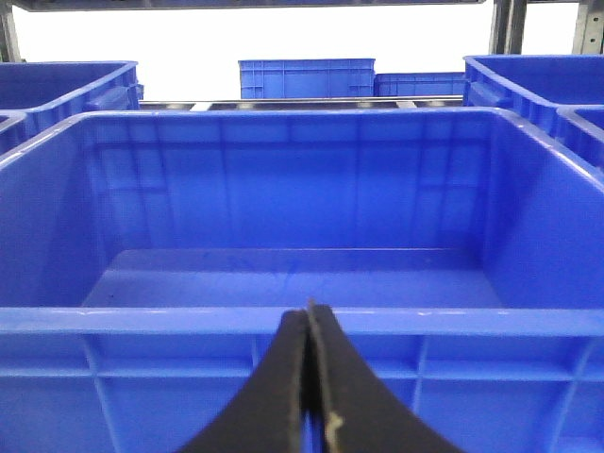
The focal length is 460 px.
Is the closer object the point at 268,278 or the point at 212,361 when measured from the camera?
the point at 212,361

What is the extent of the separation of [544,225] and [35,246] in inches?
15.85

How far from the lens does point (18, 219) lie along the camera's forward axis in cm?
36.1

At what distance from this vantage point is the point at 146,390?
208 millimetres

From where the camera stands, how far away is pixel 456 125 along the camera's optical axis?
0.464m

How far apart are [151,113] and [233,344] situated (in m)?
0.340

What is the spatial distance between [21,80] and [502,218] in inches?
30.59

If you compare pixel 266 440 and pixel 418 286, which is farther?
pixel 418 286

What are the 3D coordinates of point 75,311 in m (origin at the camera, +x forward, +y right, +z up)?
(0.193, -0.092, -0.039)

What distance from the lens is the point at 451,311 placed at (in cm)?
18.9

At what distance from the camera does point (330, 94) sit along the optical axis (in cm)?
153.0

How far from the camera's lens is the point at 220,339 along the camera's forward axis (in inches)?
7.55

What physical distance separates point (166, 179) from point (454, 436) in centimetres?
37.7

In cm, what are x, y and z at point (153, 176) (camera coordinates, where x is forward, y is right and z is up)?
(49.5, -15.5, 4.1)

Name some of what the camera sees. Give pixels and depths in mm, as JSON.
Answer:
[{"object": "bare blue crate", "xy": [529, 216], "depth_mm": 384}]

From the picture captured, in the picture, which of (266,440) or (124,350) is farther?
(124,350)

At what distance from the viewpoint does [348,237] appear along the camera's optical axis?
523 mm

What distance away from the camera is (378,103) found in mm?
1145
